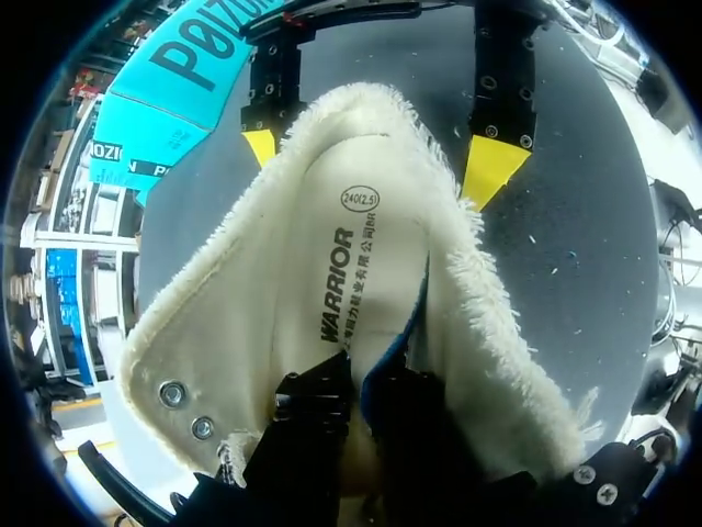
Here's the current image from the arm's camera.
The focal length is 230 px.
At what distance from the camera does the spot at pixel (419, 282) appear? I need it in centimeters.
The depth is 8.8 cm.
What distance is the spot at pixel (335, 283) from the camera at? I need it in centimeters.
Maybe 10.1 cm.
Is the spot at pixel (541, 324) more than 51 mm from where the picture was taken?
yes
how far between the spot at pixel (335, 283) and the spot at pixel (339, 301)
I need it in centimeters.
It comes to 0.8 cm.
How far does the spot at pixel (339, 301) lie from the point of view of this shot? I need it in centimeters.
That's 10.1 cm.
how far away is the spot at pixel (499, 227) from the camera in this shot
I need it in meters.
The camera is 0.091 m from the spot at pixel (499, 227).
